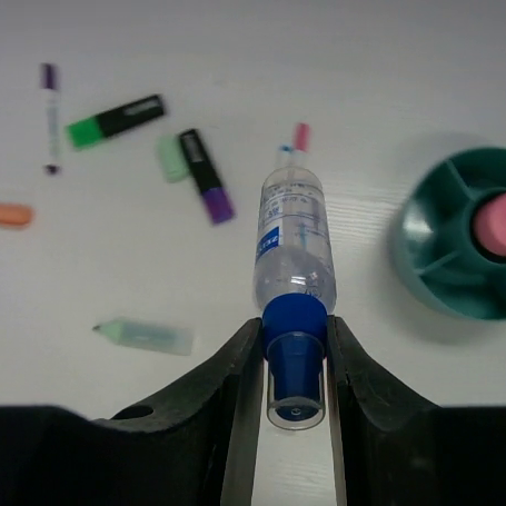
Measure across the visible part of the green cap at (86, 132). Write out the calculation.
Physical span ≈ 3.2 cm
Edge pixels: (71, 138), (99, 128)
Apparent span = √((99 − 71)² + (138 − 128)²) = 30 px
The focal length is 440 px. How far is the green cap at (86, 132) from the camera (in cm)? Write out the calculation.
Distance from the camera = focal length × physical span / apparent span = 440 × 3.2 / 30 = 46.9 cm
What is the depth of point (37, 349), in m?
0.447
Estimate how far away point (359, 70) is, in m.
0.475
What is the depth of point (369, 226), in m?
0.458
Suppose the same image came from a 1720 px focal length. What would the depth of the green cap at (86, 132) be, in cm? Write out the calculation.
Distance from the camera = focal length × physical span / apparent span = 1720 × 3.2 / 30 = 183.5 cm
